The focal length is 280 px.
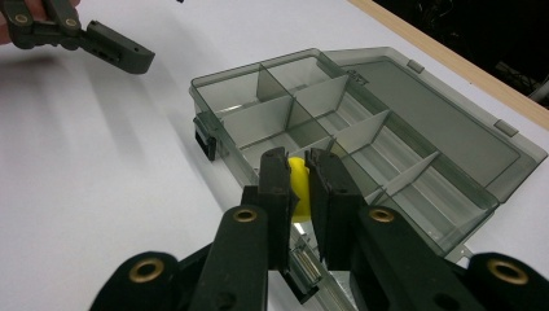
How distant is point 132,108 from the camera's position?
0.246 meters

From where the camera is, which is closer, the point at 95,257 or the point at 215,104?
the point at 95,257

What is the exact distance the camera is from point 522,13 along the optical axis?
3.933ft

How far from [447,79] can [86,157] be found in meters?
0.395

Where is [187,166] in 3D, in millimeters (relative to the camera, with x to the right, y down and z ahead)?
(-66, 8, 216)

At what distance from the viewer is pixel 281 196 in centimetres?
7.8

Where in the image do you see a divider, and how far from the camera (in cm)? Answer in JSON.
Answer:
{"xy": [361, 132], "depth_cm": 22.4}

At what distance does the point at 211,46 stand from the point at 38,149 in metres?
0.198

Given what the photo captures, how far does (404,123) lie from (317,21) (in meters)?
0.246

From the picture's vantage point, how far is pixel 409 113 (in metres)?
0.289

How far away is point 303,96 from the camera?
231 mm

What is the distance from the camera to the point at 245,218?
7.1 cm

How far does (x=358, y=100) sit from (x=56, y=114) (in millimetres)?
256

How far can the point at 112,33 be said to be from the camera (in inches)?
7.18

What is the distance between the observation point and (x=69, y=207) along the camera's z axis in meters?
0.183

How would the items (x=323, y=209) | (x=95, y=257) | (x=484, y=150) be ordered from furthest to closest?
(x=484, y=150) > (x=95, y=257) > (x=323, y=209)

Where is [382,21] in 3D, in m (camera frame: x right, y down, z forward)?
(0.185, -0.228, 0.473)

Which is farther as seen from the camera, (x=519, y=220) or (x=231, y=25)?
(x=231, y=25)
